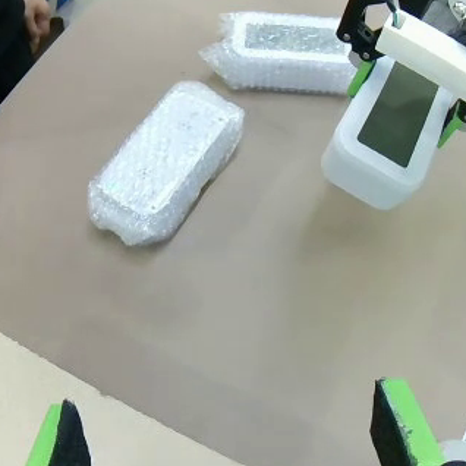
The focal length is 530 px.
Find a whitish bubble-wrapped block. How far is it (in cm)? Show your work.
Location: (142, 195)
Opposite edges: (129, 138), (199, 190)
Apparent size = sqrt((199 - 129)**2 + (190 - 138)**2) = 87 px
True size ~ 8.4 cm
Depth = focal length * true size / apparent size = 530 * 8.4 / 87 = 51.2 cm
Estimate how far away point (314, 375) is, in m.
0.449
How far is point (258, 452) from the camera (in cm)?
42.6
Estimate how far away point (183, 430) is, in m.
0.436
